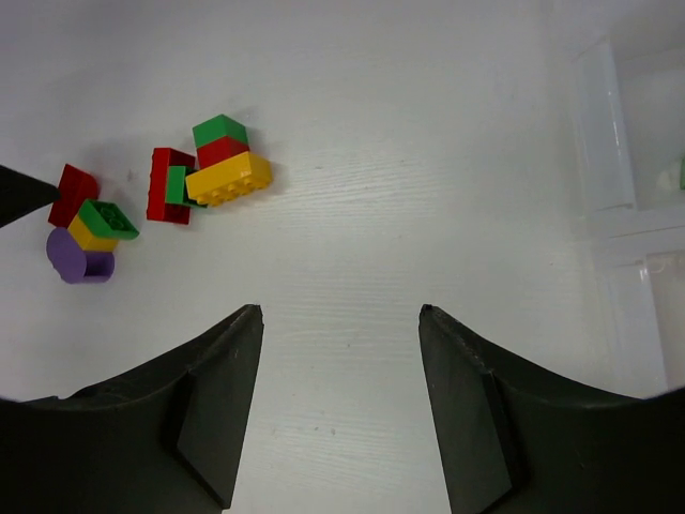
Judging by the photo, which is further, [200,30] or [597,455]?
[200,30]

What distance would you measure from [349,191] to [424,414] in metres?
0.172

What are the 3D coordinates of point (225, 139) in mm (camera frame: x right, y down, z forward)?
(-90, -92, 334)

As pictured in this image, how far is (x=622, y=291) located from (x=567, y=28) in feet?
0.502

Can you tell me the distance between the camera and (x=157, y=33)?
1.338 ft

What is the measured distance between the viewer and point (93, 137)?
43.5cm

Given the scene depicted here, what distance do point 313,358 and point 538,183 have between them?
0.673ft

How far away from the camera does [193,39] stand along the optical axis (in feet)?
1.281

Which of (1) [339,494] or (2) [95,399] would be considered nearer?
(2) [95,399]

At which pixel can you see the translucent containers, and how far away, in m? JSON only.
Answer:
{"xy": [621, 140], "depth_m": 0.221}

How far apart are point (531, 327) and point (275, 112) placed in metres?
0.256

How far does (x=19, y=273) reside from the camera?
471 mm

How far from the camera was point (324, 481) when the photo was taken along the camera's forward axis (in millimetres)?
322

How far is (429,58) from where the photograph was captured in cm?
30.5

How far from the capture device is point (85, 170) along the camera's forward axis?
0.437 metres

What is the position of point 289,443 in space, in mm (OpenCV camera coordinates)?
(-39, 150, 335)

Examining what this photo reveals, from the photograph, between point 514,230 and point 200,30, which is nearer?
point 514,230

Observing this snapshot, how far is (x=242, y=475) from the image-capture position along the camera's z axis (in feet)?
1.147
